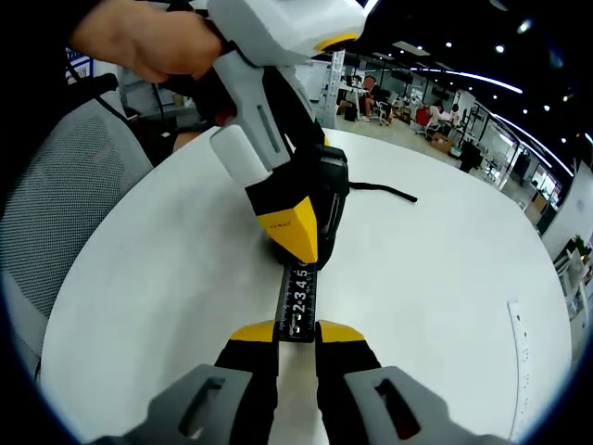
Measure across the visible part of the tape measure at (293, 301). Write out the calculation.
True span ≈ 2.5 cm
Opposite edges: (279, 301), (315, 302)
Apparent span = √((315 - 279)² + (302 - 301)²) = 36 px
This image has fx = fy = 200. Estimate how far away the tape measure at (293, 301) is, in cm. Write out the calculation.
Depth = focal length · true span / apparent span = 200 · 2.5 / 36 = 13.9 cm
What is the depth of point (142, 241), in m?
0.158
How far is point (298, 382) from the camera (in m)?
0.098
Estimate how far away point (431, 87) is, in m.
3.438
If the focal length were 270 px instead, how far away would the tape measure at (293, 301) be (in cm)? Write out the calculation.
Depth = focal length · true span / apparent span = 270 · 2.5 / 36 = 18.8 cm
